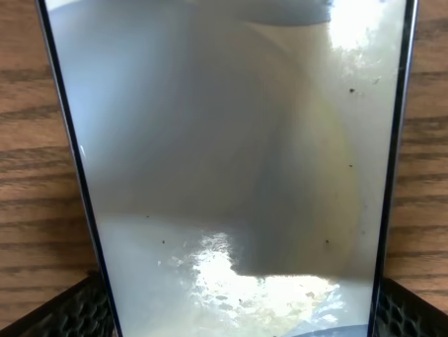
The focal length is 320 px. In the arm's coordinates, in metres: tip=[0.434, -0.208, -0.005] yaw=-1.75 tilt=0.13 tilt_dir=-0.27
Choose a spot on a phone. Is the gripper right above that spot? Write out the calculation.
Phone: pixel (232, 97)
Going straight down, the gripper lands at: (244, 292)
Offset right in the image ≈ -0.003 m
Offset up in the image ≈ 0.056 m
Image right, in the arm's axes = (cos(yaw), sin(yaw)) = (cos(-1.75), sin(-1.75)) = (-0.178, -0.984)
Image up, in the arm's axes = (-sin(yaw), cos(yaw)) = (0.984, -0.178)
Move = offset right × image right + offset up × image up = -0.003 × (-0.178, -0.984) + 0.056 × (0.984, -0.178) = (0.056, -0.007) m
Target = tip + move = (0.434, -0.208) + (0.056, -0.007) = (0.490, -0.215) m
Length of the move = √(0.056² + (-0.007)²) = 0.056 m
Lined up (within 0.02 m)? 0.056 ≥ 0.02, so no
